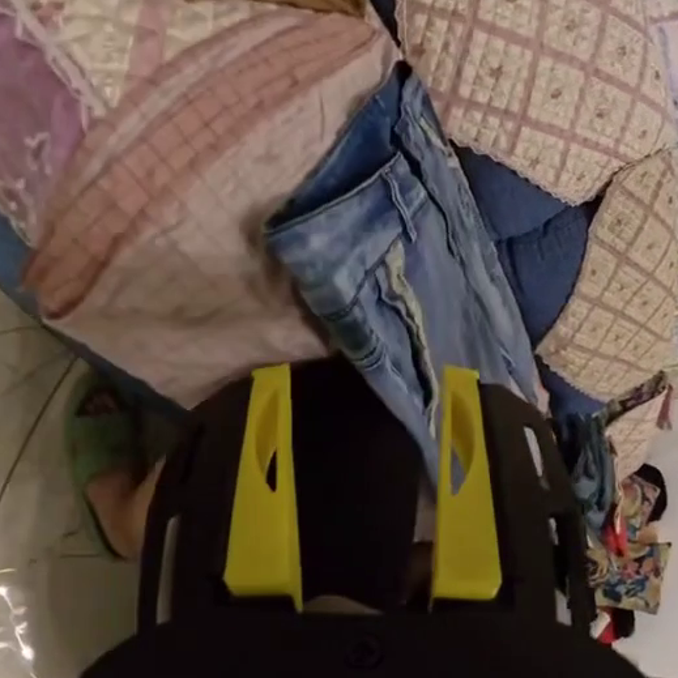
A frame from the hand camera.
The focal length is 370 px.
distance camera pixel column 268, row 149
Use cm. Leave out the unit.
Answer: 29.8
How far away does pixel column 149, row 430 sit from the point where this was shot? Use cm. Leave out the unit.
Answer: 76.8
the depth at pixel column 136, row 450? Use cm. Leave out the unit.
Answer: 72.4
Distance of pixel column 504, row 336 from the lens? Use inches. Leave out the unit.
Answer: 35.8
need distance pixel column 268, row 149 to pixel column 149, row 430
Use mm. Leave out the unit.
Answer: 703
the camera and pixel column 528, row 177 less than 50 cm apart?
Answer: No
